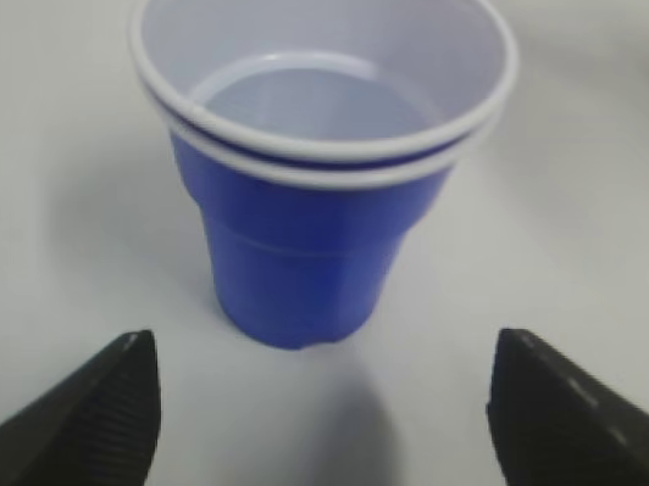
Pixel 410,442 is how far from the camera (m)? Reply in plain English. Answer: In this image, the depth of pixel 410,442 is roughly 0.155 m.
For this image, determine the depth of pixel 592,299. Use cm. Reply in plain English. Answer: Looking through the camera, pixel 592,299 is about 18.6 cm away.
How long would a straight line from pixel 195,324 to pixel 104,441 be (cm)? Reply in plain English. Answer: The actual distance between pixel 195,324 and pixel 104,441 is close to 7.7 cm.
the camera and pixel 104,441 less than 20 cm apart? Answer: yep
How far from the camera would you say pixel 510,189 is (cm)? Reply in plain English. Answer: Pixel 510,189 lies at roughly 21.3 cm from the camera.
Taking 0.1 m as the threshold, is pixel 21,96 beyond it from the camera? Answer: yep
